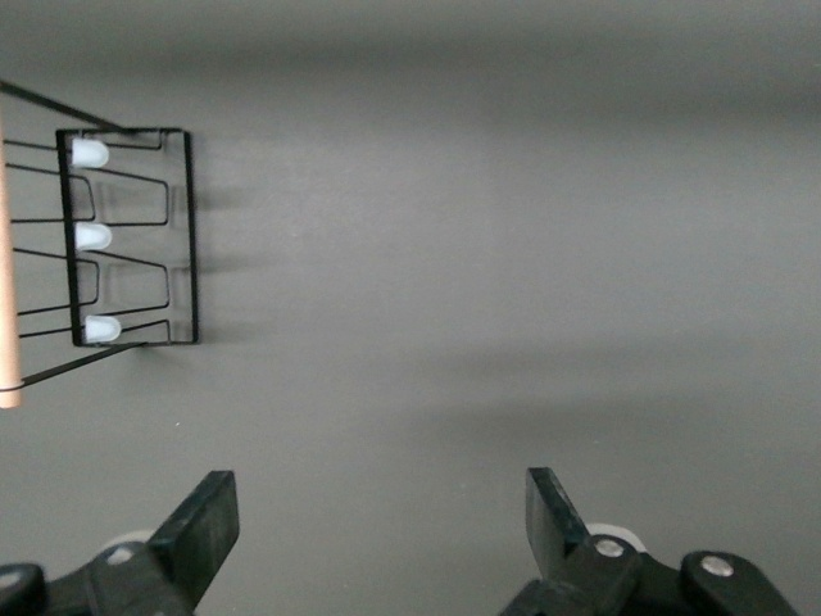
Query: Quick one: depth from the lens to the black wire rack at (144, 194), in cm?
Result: ~52.3 centimetres
